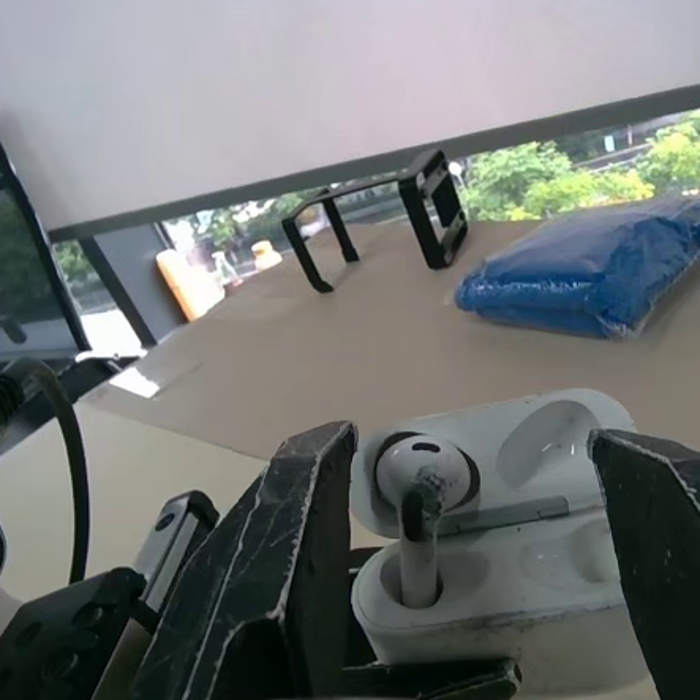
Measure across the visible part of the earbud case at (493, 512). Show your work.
Real span ≈ 4.2 cm
Edge pixels: (489, 405), (499, 656)
Apparent span = √((499 - 489)² + (656 - 405)²) = 251 px
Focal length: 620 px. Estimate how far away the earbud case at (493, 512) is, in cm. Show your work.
Distance = focal length · real span / apparent span = 620 · 4.2 / 251 = 10.4 cm
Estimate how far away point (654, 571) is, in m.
0.08
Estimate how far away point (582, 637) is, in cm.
9.8
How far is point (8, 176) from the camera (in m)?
0.95
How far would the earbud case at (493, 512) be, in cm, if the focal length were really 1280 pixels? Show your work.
Distance = focal length · real span / apparent span = 1280 · 4.2 / 251 = 21.4 cm
